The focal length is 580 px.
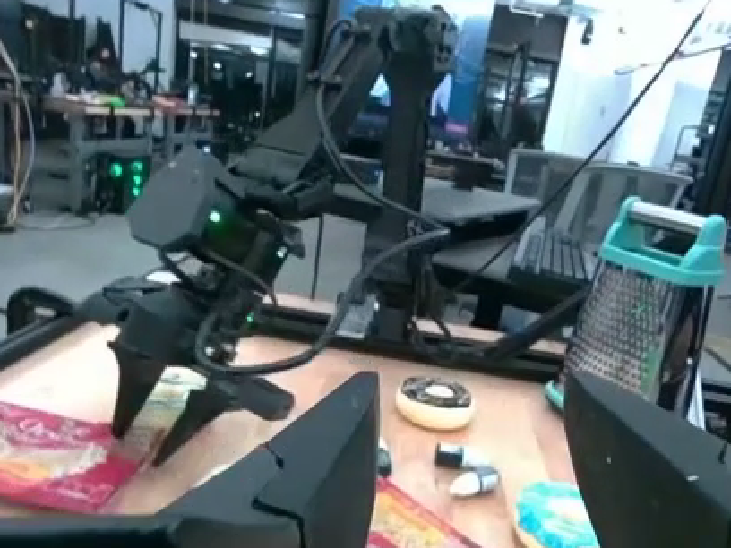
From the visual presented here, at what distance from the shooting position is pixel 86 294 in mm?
2987

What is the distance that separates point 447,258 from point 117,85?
4.703 meters

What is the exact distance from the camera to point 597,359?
2.014 ft

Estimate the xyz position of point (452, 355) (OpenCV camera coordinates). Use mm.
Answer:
(112, 105, 736)

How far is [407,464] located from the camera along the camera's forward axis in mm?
516

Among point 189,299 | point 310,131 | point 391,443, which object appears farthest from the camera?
point 391,443

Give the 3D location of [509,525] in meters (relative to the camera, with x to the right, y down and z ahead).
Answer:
(0.115, 0.201, 0.448)

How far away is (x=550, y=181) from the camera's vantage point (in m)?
2.847

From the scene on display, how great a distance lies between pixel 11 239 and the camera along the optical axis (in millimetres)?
3686

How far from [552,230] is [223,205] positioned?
1.075 meters

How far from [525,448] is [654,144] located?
15.214 feet

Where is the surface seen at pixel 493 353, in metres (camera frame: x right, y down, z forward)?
(0.166, 0.103, 0.737)

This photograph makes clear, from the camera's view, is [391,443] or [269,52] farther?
[269,52]

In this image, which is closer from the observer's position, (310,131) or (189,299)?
(189,299)

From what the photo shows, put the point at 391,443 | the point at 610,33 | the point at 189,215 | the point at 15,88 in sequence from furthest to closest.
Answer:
1. the point at 610,33
2. the point at 15,88
3. the point at 391,443
4. the point at 189,215

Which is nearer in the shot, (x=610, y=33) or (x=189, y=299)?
(x=189, y=299)

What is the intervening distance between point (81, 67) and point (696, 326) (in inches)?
199.14

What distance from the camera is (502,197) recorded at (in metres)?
1.478

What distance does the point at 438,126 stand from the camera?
148.2 centimetres

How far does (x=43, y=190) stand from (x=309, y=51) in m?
3.925

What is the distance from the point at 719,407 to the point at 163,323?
2.238 ft

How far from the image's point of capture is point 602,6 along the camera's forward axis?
181.05 inches

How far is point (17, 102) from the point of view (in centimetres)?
386.1
